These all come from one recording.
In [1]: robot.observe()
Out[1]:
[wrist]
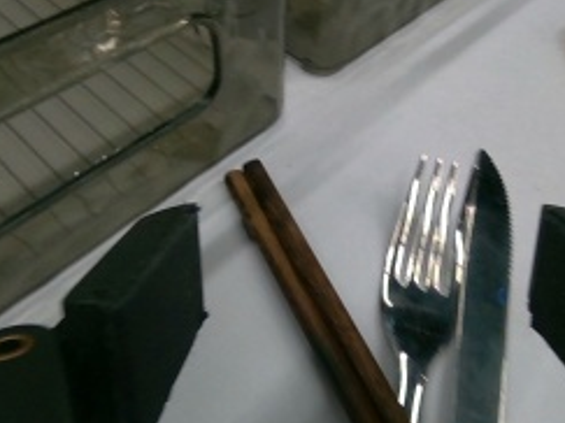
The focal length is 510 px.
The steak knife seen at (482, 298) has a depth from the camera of 0.152 metres.
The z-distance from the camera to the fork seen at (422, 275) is 0.158 metres.
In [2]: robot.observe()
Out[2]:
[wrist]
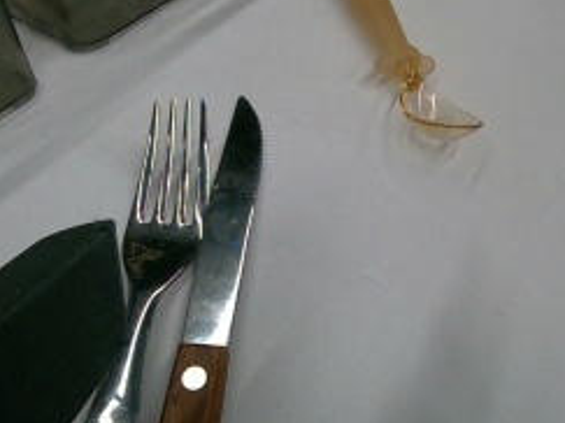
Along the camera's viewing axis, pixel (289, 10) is 0.248 metres out.
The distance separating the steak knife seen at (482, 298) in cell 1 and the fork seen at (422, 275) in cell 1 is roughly 0.020 metres.
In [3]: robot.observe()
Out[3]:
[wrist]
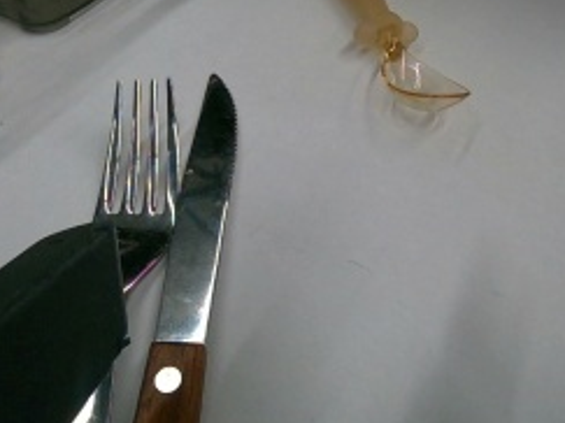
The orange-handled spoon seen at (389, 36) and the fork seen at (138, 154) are 0.106 metres apart.
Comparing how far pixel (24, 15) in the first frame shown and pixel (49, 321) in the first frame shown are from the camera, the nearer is pixel (49, 321) in the first frame shown.
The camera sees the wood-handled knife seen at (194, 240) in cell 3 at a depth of 0.144 metres.
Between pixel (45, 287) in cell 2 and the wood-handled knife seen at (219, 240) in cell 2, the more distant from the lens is the wood-handled knife seen at (219, 240) in cell 2.
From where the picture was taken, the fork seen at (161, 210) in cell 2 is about 0.165 metres away.
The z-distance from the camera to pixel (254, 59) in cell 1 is 0.161 metres.
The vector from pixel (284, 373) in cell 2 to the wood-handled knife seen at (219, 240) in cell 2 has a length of 0.045 metres.
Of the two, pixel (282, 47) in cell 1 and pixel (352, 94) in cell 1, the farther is pixel (352, 94) in cell 1.
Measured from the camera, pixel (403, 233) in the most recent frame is 0.151 metres away.
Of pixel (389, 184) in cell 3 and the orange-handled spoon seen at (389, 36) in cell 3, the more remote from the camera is the orange-handled spoon seen at (389, 36) in cell 3.
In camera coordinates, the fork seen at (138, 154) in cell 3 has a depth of 0.167 metres.
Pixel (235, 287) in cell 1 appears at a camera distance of 0.158 metres.
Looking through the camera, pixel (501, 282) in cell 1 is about 0.156 metres away.
